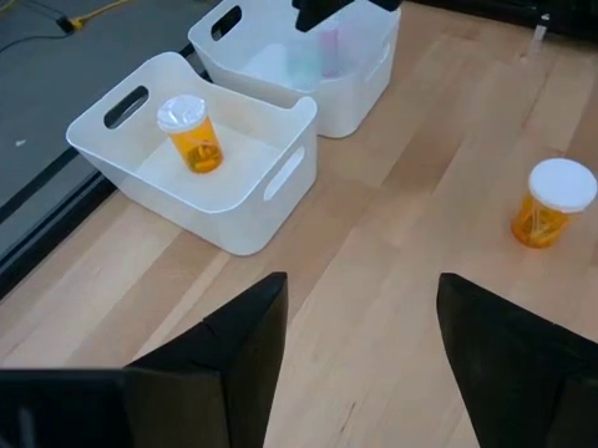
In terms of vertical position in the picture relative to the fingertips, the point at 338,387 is further down.
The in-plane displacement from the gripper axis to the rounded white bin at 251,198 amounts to 6.6 centimetres left and 2.7 centimetres down.
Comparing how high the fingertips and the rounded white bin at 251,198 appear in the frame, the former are lower.
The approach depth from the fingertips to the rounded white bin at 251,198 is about 19.4 centimetres.
